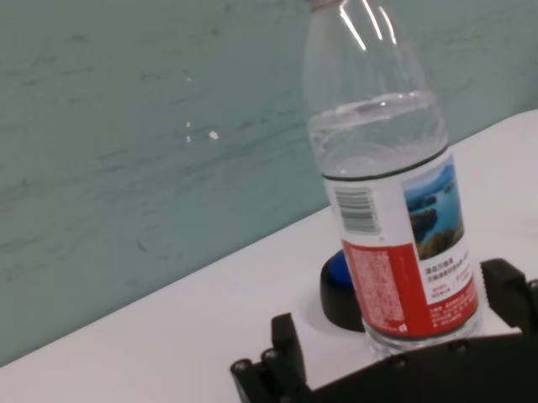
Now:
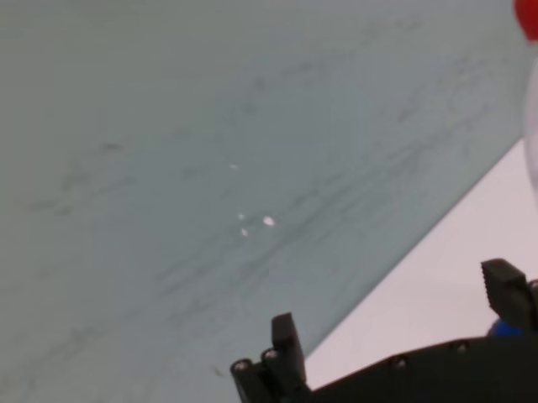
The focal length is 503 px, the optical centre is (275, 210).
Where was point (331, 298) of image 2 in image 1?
[260, 216]
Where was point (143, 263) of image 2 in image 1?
[90, 140]
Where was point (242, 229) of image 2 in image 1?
[187, 136]
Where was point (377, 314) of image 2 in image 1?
[292, 237]
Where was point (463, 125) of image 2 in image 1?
[440, 95]
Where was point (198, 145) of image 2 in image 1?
[159, 54]
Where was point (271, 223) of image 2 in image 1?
[216, 138]
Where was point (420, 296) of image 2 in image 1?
[330, 231]
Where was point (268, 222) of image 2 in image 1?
[213, 136]
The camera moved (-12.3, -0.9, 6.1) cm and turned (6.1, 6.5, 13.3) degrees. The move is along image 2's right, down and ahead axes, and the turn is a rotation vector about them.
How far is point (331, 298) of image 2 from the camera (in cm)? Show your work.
Match in image 1: (260, 216)
Lens distortion: small
Corrected for the turn = (260, 216) rotated by (-6.1, -6.5, -13.3) degrees = (211, 280)
Shift in x = 211 − 331 = -120 px
Pixels from centre = 211 − 275 = -64 px
Depth = (focal length × move right − pixels from centre × move ahead) ÷ shift = (503 × (-12.3) − (-64) × 6.1) ÷ (-120) = (-6186.9 − (-390.4)) ÷ (-120) = -5796.5 ÷ (-120) = 48.3 cm
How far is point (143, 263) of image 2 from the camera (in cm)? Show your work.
Match in image 1: (90, 140)
Lens distortion: small
Corrected for the turn = (90, 140) rotated by (-6.1, -6.5, -13.3) degrees = (18, 245)
Shift in x = 18 − 143 = -125 px
Pixels from centre = 18 − 275 = -257 px
Depth = (focal length × move right − pixels from centre × move ahead) ÷ shift = (503 × (-12.3) − (-257) × 6.1) ÷ (-125) = (-6186.9 − (-1567.7)) ÷ (-125) = -4619.2 ÷ (-125) = 37.0 cm
